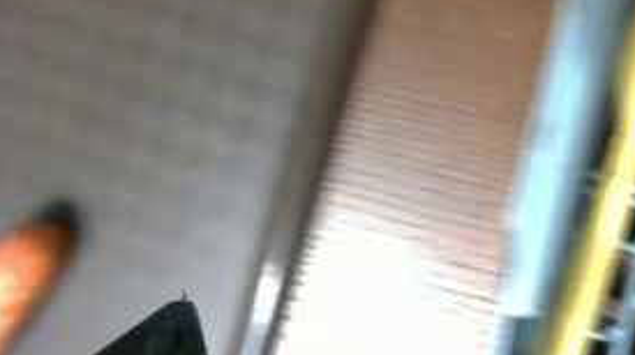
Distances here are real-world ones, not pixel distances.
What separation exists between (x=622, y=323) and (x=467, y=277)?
6.1cm

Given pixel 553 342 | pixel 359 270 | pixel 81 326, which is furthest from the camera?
pixel 81 326

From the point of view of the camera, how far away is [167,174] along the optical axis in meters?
0.326

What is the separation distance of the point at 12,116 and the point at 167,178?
0.078m

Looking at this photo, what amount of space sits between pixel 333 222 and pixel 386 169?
1.23 inches

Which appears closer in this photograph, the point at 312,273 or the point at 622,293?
the point at 622,293

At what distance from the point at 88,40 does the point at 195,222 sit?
8.9 cm

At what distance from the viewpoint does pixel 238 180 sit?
0.316 m

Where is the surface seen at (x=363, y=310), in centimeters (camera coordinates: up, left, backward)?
(-5.3, -2.0, -31.0)

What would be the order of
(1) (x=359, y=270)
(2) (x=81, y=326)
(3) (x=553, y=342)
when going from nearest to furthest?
(3) (x=553, y=342) < (1) (x=359, y=270) < (2) (x=81, y=326)

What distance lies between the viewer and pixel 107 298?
1.133 feet

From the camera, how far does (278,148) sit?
308 mm

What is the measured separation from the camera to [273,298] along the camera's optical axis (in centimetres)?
31.9

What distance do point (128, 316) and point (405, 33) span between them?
0.170m

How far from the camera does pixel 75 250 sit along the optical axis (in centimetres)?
34.7

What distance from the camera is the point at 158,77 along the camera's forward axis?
1.053 feet

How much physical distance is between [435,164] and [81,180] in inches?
6.04

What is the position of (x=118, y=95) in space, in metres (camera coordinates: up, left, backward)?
(0.035, 0.081, -0.328)

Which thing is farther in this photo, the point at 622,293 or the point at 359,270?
the point at 359,270

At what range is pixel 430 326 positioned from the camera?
30.1 centimetres

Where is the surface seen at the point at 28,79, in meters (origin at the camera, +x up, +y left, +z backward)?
(0.043, 0.122, -0.341)

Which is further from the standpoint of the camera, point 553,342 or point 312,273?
point 312,273

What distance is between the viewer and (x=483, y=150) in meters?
0.282
